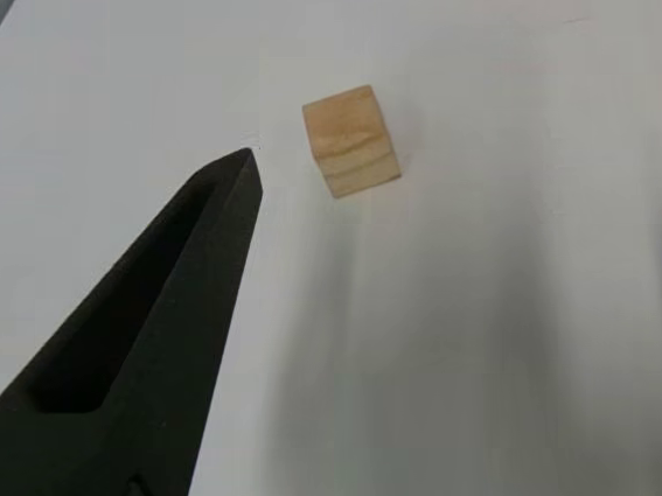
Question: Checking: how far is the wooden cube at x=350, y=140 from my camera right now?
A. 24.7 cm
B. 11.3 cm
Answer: A

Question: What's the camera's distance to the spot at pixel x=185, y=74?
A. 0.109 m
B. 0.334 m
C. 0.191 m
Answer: B

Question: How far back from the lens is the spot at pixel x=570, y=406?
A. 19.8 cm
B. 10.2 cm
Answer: A

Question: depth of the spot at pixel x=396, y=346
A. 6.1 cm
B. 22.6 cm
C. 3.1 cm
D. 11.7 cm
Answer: B

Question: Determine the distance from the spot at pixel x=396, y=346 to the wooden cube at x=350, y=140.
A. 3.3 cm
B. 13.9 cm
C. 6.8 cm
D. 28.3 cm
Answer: C

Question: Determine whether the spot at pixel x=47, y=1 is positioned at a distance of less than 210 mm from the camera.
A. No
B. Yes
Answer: A

